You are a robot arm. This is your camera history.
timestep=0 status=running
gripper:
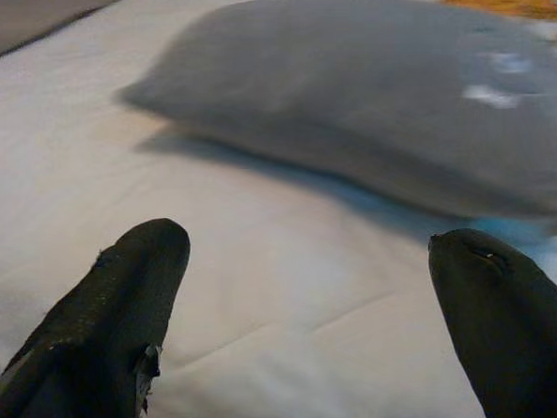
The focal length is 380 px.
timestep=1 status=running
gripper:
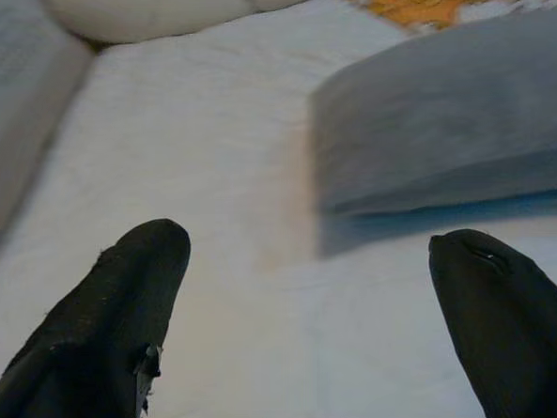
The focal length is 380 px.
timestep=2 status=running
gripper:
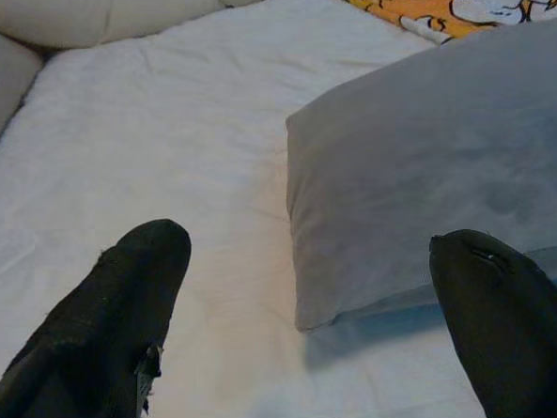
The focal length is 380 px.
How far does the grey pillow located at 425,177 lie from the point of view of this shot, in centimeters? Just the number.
22.8
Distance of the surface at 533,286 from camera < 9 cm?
yes
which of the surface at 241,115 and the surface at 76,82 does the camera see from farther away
surface at 76,82
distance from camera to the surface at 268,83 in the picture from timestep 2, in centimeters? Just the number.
62.3
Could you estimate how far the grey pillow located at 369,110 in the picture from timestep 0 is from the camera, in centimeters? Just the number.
28.9
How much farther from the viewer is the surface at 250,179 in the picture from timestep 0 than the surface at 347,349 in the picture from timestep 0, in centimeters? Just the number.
11.1
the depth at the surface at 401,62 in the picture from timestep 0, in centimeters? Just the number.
28.9
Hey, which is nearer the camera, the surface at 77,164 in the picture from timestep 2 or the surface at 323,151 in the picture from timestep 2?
surface at 323,151 in the picture from timestep 2
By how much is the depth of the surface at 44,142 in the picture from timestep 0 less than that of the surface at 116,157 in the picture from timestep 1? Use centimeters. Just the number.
12.7
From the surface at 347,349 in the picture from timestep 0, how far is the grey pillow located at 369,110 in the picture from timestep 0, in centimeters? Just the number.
17.8
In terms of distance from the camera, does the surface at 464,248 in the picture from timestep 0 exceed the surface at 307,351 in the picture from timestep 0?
no
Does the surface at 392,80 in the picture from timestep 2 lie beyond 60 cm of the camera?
no
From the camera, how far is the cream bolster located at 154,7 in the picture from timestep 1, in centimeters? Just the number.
97.7
